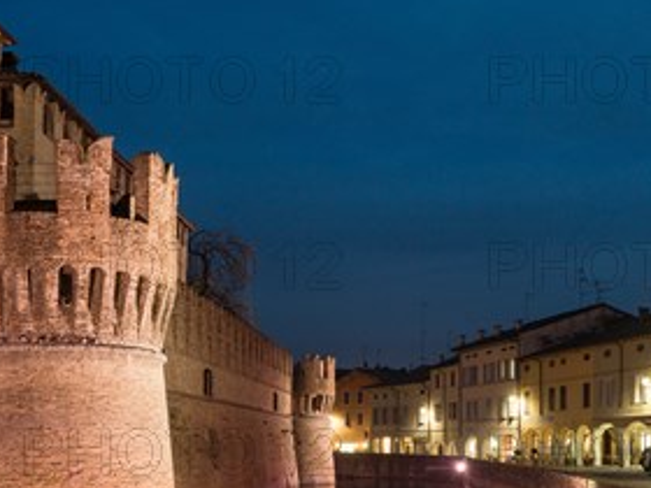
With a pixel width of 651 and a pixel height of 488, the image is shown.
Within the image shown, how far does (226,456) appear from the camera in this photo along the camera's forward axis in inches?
1504

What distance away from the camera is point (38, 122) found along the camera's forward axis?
36281 millimetres

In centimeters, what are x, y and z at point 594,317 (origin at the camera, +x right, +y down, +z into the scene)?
(1766, 492, 6856)

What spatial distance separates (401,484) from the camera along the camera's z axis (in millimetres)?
62814

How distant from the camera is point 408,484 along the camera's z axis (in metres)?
62.8

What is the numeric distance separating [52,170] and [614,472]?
23.8 meters

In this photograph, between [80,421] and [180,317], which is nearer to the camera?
[80,421]

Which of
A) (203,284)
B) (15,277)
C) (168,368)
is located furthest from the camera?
(203,284)

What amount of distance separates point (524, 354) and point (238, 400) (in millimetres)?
29947

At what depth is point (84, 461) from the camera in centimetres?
2131

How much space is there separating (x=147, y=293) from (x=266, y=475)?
25299 mm

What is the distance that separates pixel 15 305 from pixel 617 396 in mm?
39749

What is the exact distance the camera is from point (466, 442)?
75.2 metres

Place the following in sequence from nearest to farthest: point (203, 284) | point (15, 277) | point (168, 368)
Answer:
1. point (15, 277)
2. point (168, 368)
3. point (203, 284)

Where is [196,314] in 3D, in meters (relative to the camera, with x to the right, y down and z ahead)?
(-4.65, 2.56, 36.33)

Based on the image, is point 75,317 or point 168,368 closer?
point 75,317

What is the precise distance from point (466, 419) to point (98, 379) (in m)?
57.0

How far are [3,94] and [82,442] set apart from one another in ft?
63.0

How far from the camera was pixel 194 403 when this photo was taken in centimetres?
3461

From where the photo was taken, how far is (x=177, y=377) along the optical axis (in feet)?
108

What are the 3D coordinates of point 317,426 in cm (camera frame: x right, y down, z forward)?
(-48, 1075, 5940)

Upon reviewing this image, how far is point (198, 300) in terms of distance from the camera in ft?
121
